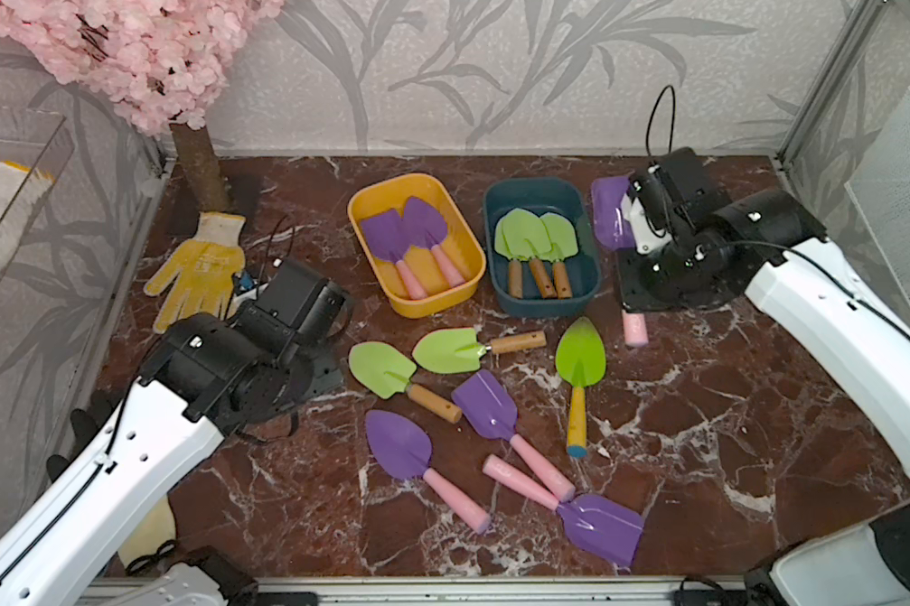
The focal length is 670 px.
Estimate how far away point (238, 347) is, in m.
0.49
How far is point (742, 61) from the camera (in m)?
1.13
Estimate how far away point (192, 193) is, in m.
1.11
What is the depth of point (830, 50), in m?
1.10
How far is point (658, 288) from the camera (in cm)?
66.8
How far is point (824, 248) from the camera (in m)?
0.52
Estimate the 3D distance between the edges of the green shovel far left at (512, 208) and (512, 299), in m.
0.18
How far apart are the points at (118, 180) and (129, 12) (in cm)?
47.7
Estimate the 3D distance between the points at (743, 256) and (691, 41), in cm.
68.1
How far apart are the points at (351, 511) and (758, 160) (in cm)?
91.8
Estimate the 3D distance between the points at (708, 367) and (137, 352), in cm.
83.6
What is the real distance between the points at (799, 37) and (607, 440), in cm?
72.7
